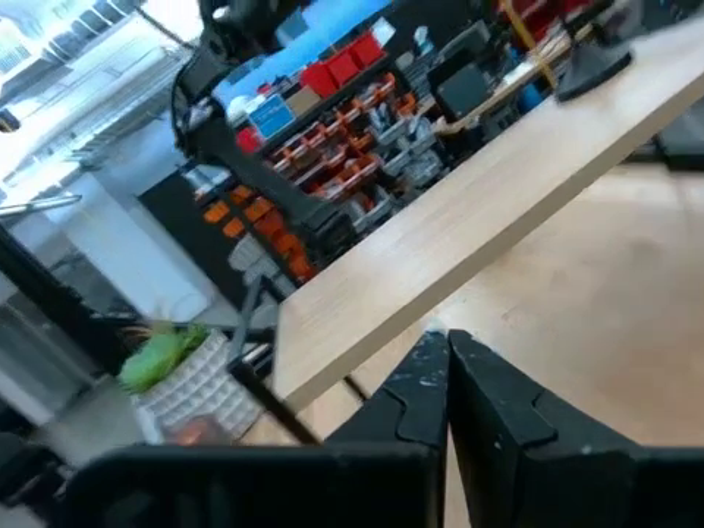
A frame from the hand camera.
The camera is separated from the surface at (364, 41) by 2352 mm.
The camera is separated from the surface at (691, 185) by 432 mm.
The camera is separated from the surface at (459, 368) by 83 mm.
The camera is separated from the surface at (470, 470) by 80 mm.
